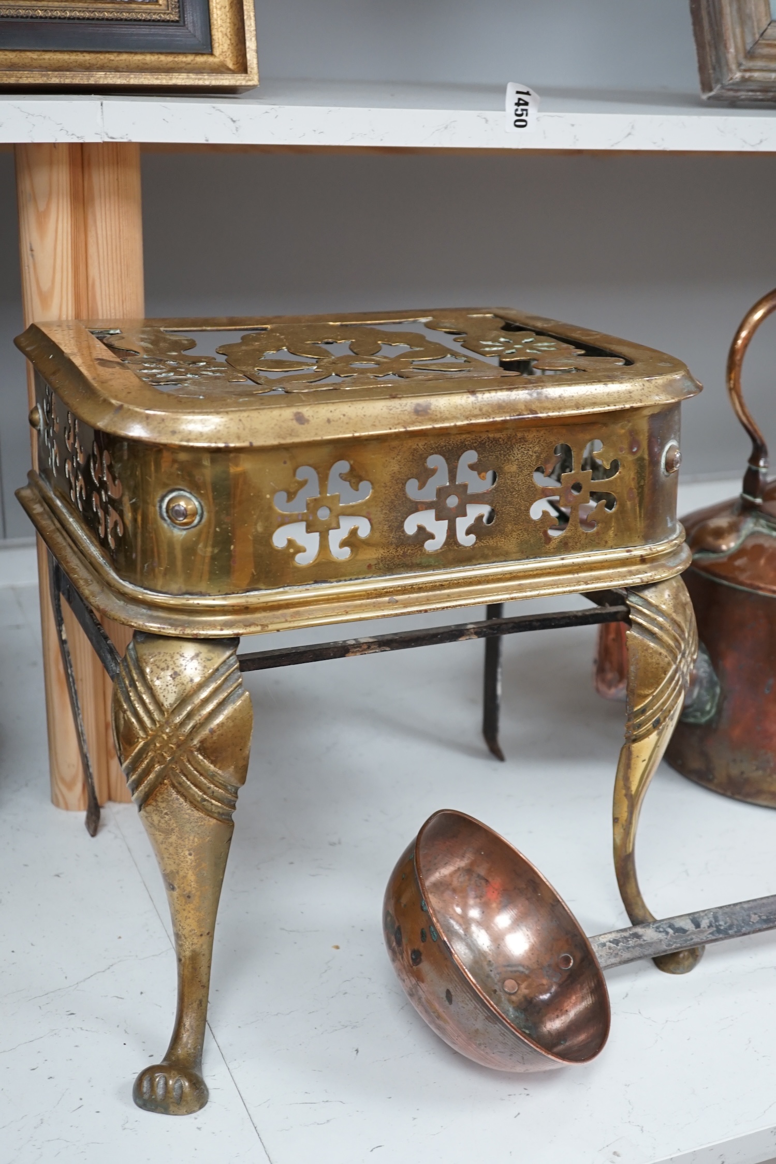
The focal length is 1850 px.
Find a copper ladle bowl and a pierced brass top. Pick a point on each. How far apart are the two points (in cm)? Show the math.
Copper ladle bowl: at (492, 950), depth ≈ 107.4 cm
Pierced brass top: at (342, 372), depth ≈ 101.3 cm
Difference in the image plane ≈ 33.9 cm
Depth difference = 107.4 - 101.3 = 6.1 cm
Straight-line distance = √(difference in the image plane² + depth difference²) = √(33.9² + 6.1²) = 34.4 cm
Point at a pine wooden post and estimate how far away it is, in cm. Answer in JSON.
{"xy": [77, 286], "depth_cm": 119.2}
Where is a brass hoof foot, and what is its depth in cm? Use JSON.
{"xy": [170, 1090], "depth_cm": 99.6}
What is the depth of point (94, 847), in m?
1.243
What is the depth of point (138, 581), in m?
0.951
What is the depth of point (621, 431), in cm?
101.4
